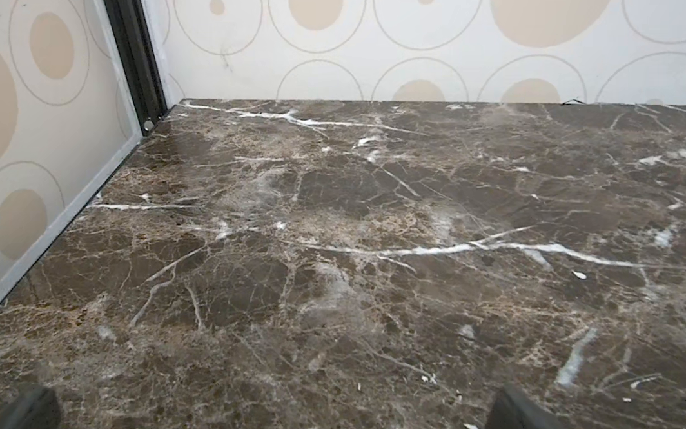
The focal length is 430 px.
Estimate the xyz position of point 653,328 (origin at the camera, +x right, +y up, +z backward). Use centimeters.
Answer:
(15.8, -5.3, -26.4)

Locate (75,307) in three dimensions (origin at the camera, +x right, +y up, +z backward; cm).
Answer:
(-17.2, -5.6, -26.2)

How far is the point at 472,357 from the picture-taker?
24.7 centimetres

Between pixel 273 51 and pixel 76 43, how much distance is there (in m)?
0.21

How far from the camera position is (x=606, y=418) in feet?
0.74

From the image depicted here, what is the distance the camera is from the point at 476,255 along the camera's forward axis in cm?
30.1

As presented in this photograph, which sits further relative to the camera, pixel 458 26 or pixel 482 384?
pixel 458 26

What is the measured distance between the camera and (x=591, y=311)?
0.886 feet

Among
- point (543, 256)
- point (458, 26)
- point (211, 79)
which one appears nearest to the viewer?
point (543, 256)

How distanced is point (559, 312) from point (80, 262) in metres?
0.31

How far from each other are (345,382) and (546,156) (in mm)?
257

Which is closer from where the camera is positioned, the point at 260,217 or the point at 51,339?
the point at 51,339

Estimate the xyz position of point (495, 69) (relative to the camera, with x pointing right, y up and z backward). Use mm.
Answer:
(156, 144, -474)

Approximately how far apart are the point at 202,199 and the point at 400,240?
159mm

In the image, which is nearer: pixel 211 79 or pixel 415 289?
pixel 415 289

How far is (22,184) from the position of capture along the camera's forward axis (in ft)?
1.13

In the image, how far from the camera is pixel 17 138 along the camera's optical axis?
1.094ft

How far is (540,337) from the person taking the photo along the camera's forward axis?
257mm

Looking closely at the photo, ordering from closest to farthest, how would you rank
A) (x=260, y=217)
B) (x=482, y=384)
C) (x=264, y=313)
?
(x=482, y=384), (x=264, y=313), (x=260, y=217)

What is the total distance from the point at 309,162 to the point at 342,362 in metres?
0.18

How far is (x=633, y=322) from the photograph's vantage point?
10.44 inches

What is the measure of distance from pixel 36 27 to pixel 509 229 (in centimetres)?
42.1

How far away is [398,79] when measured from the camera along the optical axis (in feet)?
1.59
